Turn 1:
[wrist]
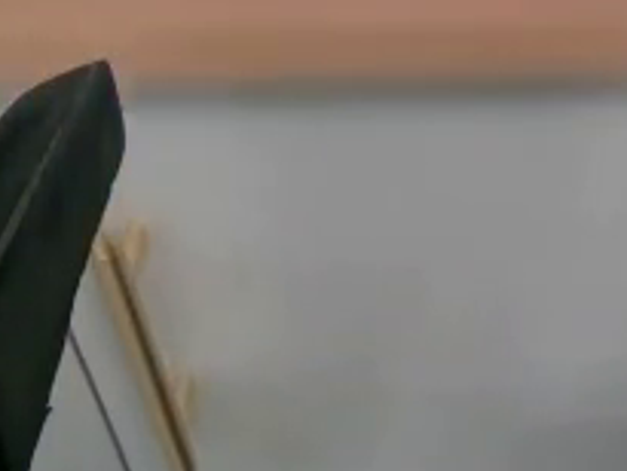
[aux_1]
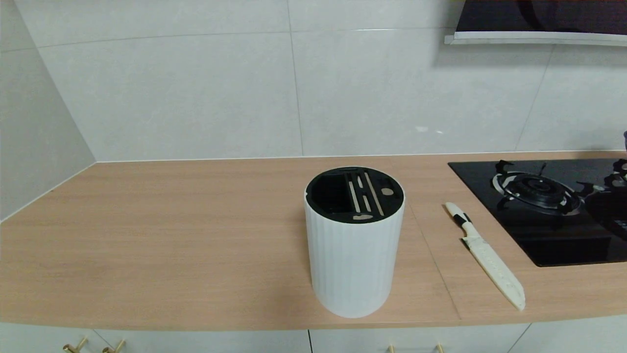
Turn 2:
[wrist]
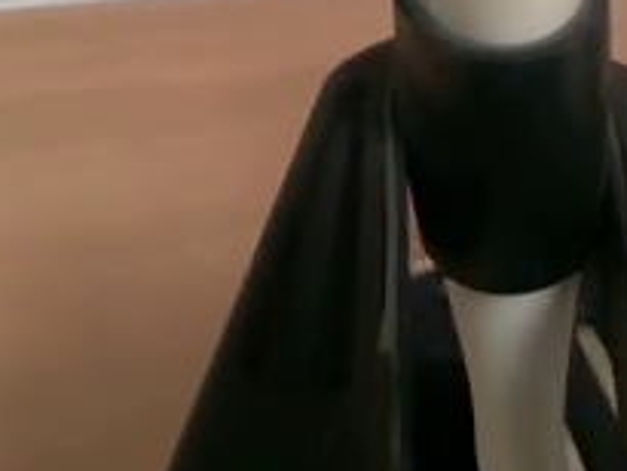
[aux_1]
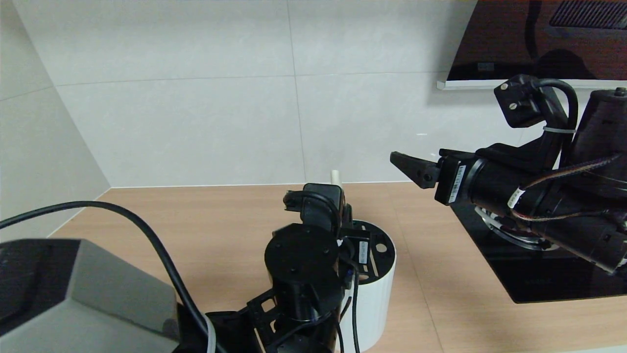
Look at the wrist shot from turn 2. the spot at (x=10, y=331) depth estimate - 0.457 meters
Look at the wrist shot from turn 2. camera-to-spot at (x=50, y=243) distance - 0.493 meters
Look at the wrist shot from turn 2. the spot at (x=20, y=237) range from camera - 0.497 meters
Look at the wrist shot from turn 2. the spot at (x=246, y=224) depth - 0.500 meters
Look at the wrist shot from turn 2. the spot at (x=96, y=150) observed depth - 0.540 meters
